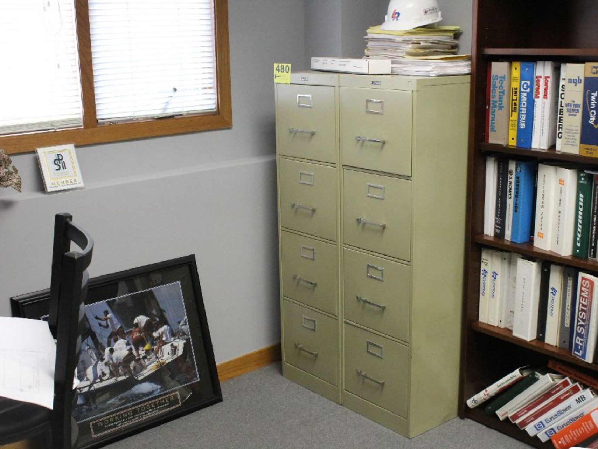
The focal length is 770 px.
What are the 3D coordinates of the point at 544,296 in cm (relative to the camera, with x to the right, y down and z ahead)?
(82, 24, 256)

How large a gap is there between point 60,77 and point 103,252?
24.6 inches

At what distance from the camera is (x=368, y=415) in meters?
2.83

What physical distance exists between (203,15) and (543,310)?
166 centimetres

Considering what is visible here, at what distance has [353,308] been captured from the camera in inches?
110

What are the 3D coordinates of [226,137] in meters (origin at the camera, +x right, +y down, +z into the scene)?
(-0.29, -0.35, 3.08)

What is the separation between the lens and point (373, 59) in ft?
8.46

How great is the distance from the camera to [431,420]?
2.75 meters

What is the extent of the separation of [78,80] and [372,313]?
131 cm

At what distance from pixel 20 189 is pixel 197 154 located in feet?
2.53

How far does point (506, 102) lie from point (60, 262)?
1.48 m

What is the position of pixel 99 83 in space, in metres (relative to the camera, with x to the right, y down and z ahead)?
(-0.71, -0.50, 2.75)

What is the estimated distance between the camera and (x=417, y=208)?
2492mm

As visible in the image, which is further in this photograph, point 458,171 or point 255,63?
point 255,63

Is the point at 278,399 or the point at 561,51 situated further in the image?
the point at 278,399

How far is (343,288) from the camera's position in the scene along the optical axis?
2823 mm

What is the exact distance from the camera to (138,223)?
9.25 ft

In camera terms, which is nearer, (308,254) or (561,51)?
(561,51)

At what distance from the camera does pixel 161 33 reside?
2.87 metres

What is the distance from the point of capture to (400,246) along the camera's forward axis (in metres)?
2.56

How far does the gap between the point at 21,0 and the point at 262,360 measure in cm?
169
